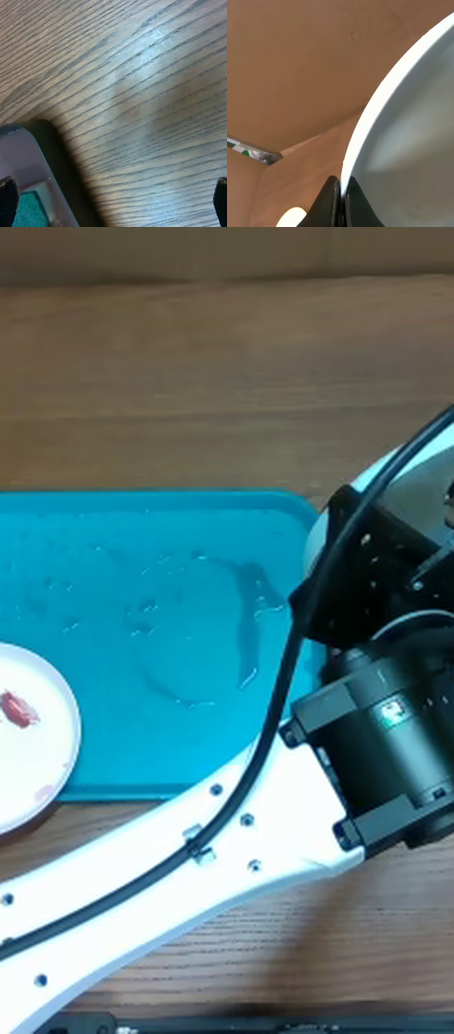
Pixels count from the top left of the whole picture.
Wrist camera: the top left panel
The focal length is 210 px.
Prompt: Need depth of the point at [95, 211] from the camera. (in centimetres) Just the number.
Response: 23

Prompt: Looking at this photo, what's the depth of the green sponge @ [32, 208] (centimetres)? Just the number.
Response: 25

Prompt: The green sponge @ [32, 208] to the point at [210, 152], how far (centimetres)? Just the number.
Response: 21

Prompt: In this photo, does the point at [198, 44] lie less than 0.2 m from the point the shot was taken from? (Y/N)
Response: Y.

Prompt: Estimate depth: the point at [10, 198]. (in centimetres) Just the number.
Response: 9

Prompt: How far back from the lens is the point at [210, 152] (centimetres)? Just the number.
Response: 19

